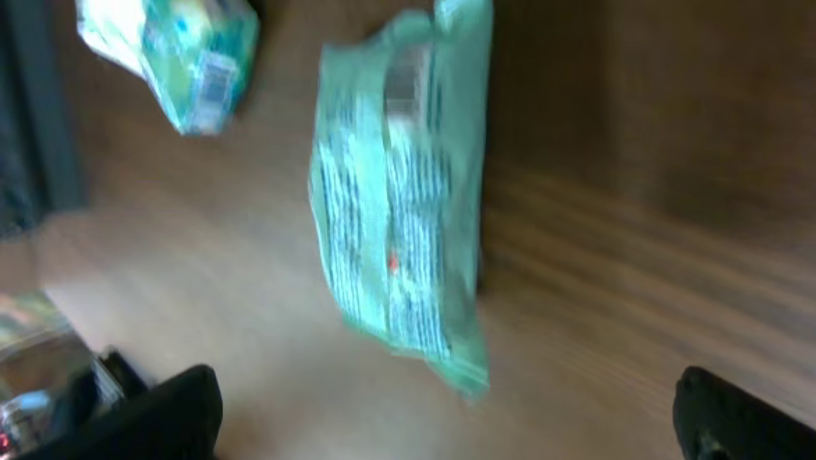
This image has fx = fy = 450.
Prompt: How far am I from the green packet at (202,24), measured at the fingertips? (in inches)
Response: 7.6 in

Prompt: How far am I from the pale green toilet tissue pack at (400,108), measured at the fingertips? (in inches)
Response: 3.1 in

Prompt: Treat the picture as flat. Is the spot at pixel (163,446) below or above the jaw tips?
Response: below

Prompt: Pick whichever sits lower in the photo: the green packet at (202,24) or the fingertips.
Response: the fingertips

